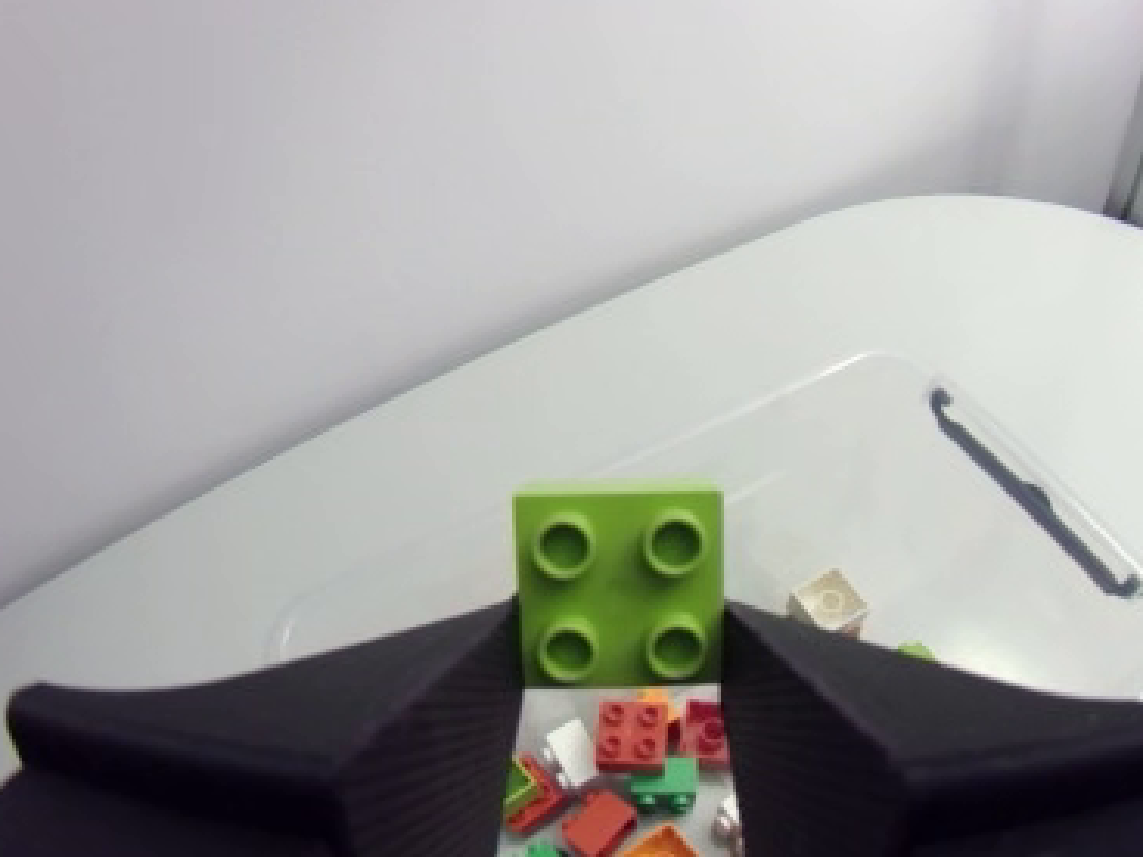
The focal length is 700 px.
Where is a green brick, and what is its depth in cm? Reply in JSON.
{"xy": [622, 582], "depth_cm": 10.4}
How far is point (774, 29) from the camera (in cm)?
55.0
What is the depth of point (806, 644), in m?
0.080
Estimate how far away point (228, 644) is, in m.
0.399
